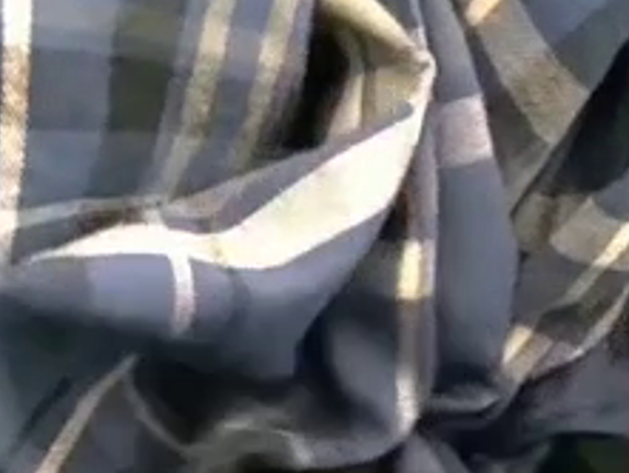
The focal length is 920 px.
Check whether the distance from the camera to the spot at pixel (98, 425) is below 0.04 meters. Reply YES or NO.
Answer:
NO
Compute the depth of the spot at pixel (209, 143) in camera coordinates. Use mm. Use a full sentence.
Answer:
The depth of the spot at pixel (209, 143) is 85 millimeters.
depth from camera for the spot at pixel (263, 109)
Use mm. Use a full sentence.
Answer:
The spot at pixel (263, 109) has a depth from the camera of 86 millimeters.
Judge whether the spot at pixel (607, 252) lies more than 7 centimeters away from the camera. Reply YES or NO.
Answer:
YES
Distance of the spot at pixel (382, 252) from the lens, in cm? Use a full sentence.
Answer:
The camera sees the spot at pixel (382, 252) at a depth of 8 centimeters.
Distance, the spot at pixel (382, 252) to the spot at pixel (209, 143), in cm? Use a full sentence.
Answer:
As the crow flies, the spot at pixel (382, 252) to the spot at pixel (209, 143) is 2 centimeters.
